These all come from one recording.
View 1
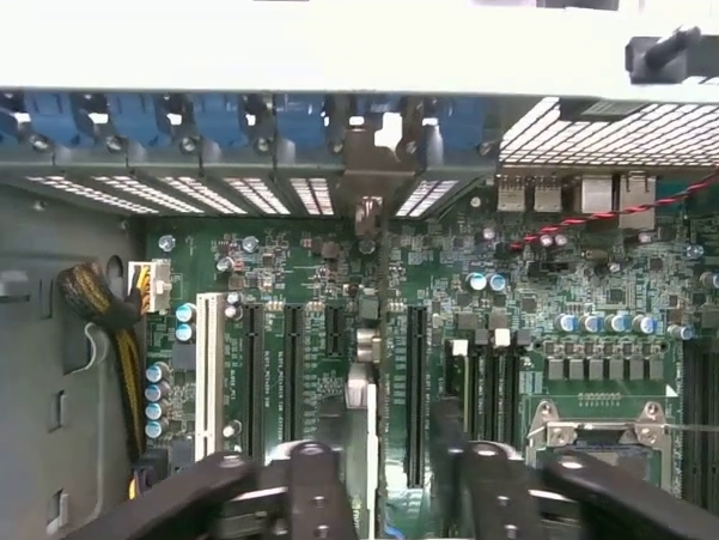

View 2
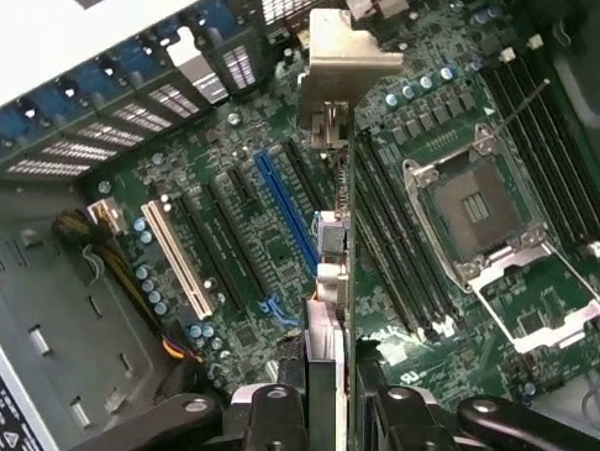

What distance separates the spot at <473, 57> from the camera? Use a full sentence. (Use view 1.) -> Seen from the camera, the spot at <473, 57> lies at a depth of 9.0 centimetres.
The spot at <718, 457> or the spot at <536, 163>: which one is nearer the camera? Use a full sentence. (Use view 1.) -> Between the spot at <718, 457> and the spot at <536, 163>, the lens is nearest to the spot at <536, 163>.
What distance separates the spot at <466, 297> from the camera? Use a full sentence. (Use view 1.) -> Along the camera's viewing axis, the spot at <466, 297> is 23.8 centimetres out.
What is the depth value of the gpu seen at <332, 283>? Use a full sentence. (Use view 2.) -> The gpu seen at <332, 283> appears at a camera distance of 15.5 centimetres.
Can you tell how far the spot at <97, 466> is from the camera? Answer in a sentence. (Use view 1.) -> The distance from the camera to the spot at <97, 466> comes out to 20.5 centimetres.
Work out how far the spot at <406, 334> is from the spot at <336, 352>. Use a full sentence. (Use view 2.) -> The spot at <406, 334> and the spot at <336, 352> are 21.6 centimetres apart.
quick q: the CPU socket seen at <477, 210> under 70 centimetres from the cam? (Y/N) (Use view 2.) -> Y
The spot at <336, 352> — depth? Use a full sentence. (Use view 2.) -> The distance between the lens and the spot at <336, 352> is 14.0 centimetres.
